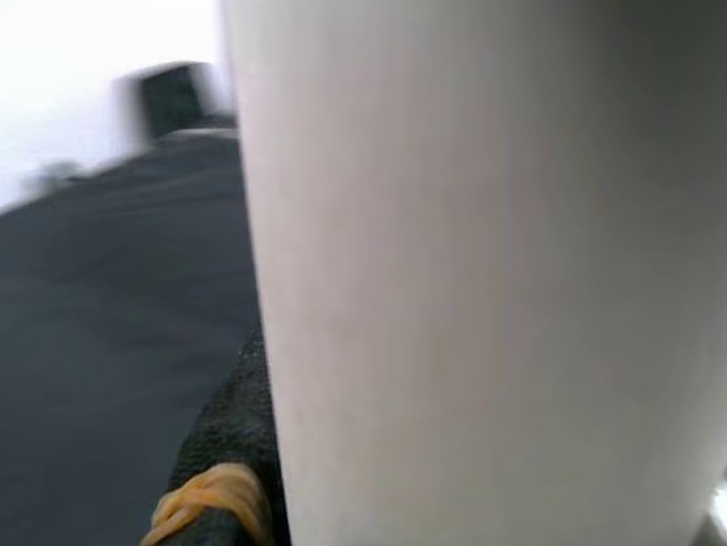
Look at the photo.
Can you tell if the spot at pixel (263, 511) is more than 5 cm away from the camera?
yes

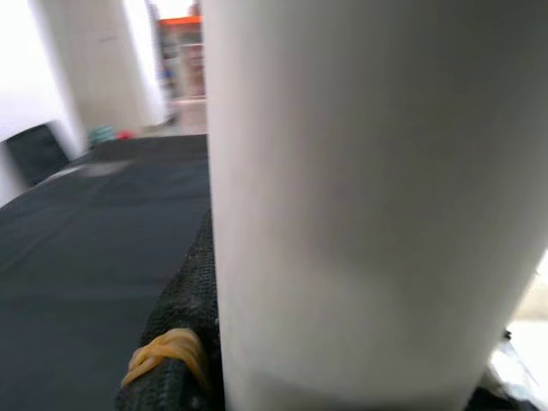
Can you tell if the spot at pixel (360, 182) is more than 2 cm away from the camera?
yes

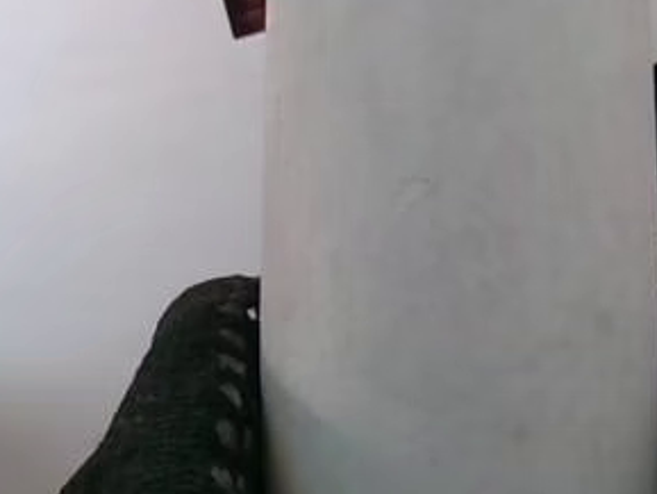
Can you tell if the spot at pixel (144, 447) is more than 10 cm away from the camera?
no

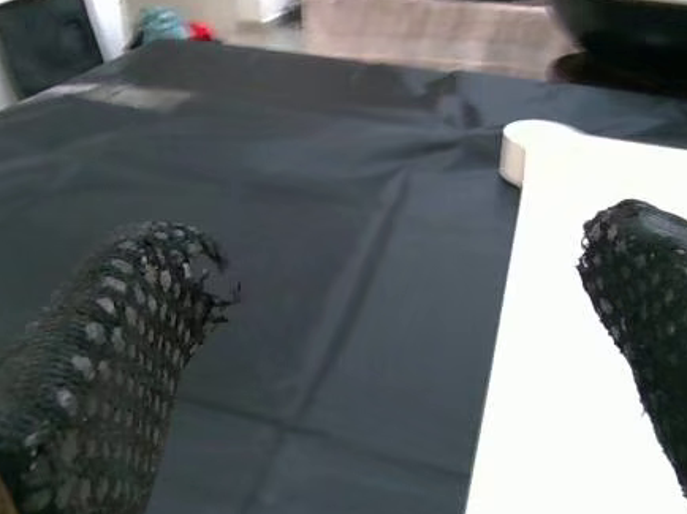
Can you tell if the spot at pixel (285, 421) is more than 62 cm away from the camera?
no

